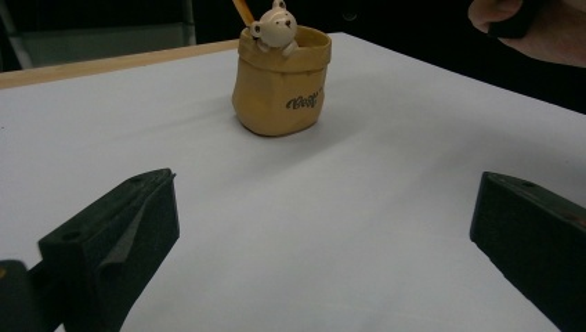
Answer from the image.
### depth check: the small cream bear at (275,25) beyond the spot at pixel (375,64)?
no

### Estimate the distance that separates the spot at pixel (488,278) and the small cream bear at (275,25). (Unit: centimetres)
21.0cm

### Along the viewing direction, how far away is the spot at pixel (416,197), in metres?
0.228m

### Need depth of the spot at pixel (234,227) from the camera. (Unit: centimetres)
18.4cm

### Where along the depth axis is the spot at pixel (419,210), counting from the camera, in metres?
0.216m

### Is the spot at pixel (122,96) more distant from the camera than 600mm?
no

